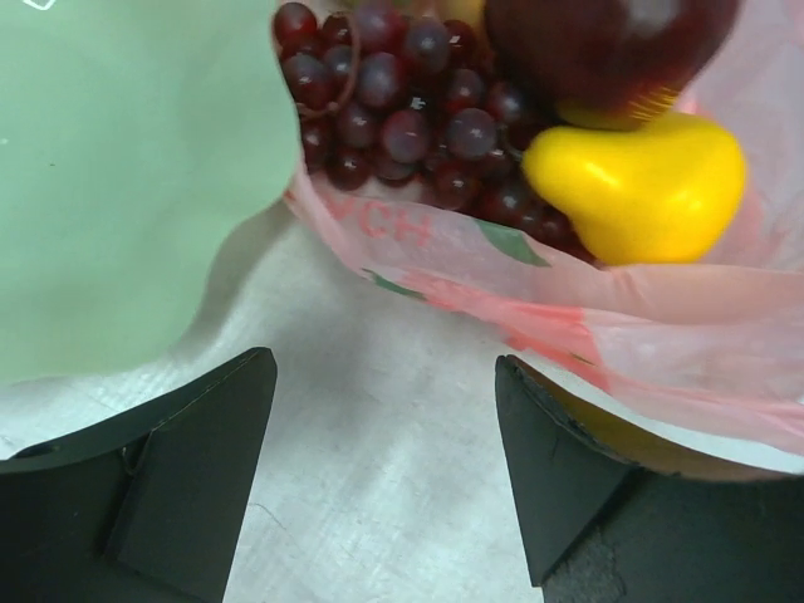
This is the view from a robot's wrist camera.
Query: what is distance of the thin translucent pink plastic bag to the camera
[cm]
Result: 17.6
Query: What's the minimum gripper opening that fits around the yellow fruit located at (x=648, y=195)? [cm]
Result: 5.1
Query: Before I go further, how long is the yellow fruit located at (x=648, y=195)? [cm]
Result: 7.9
